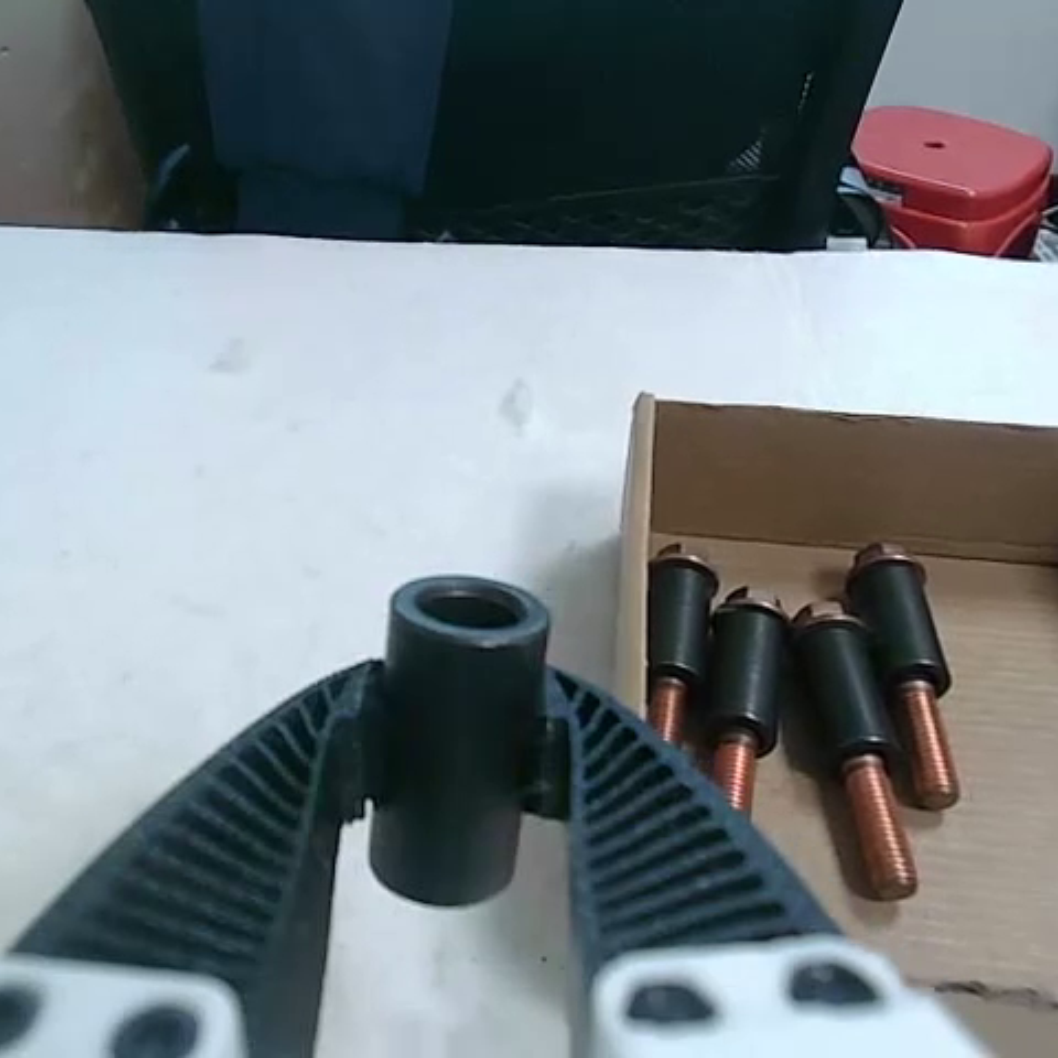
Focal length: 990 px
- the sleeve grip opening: 2.1 cm.
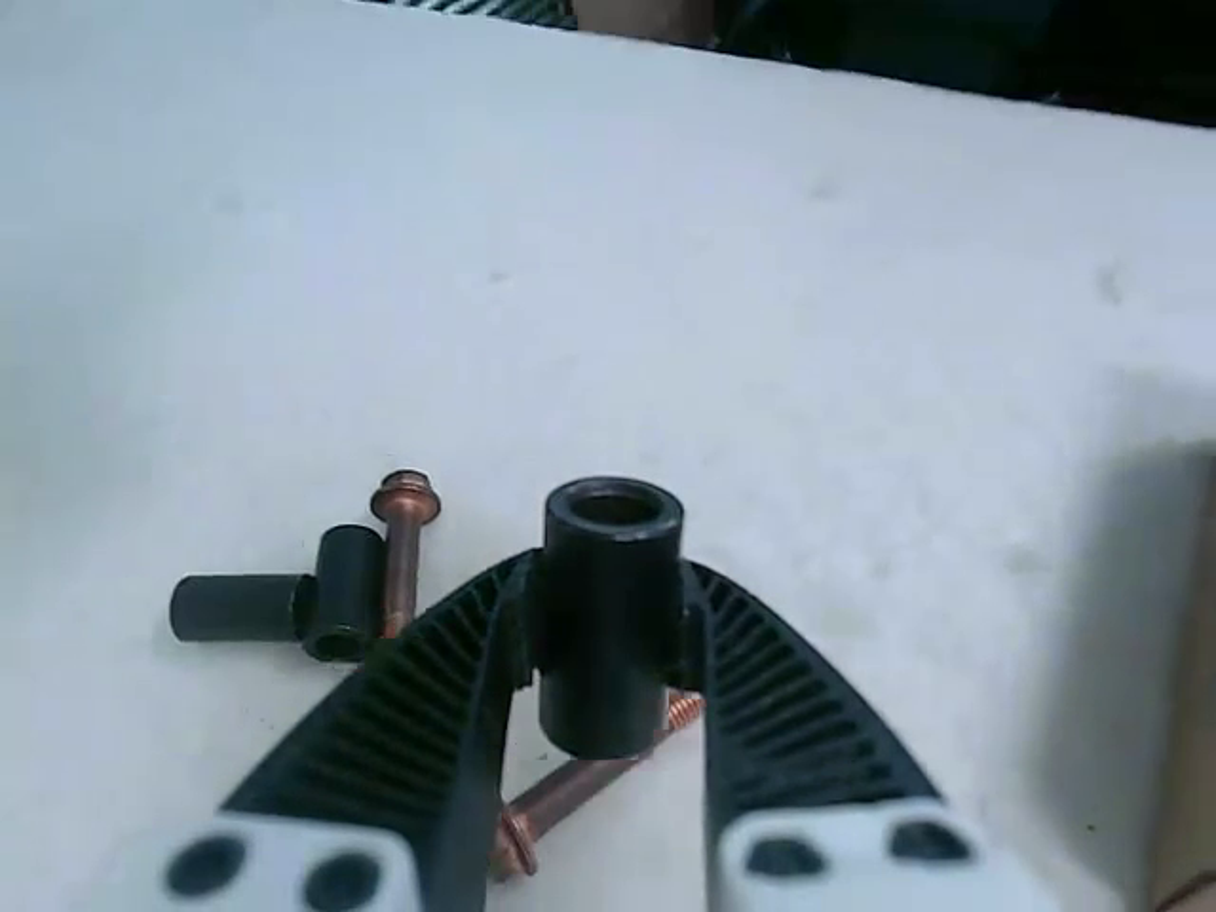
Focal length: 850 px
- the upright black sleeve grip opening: 2.1 cm.
